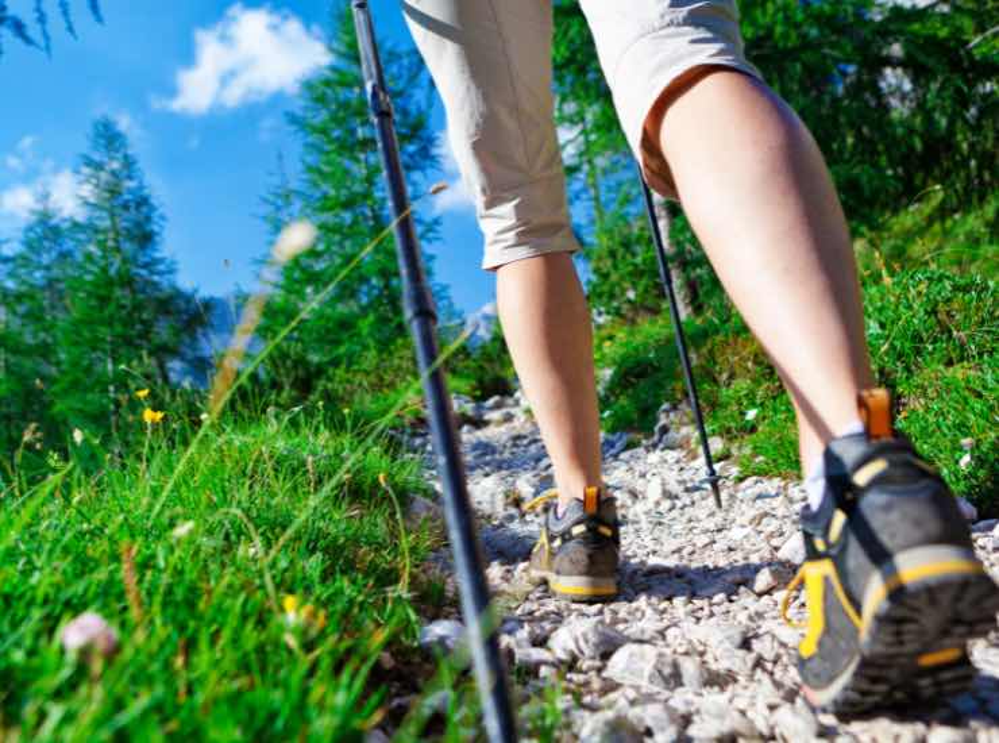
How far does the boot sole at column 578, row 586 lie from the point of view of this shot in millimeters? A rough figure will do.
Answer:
983 millimeters
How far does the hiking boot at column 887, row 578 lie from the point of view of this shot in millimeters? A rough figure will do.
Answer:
582 millimeters
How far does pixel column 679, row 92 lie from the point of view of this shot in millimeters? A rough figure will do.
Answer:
726 millimeters
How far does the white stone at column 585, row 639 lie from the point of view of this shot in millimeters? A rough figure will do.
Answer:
854 millimeters
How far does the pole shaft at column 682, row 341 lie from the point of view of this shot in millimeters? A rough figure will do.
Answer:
1435 millimeters
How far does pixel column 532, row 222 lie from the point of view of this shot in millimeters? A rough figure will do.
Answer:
972 millimeters
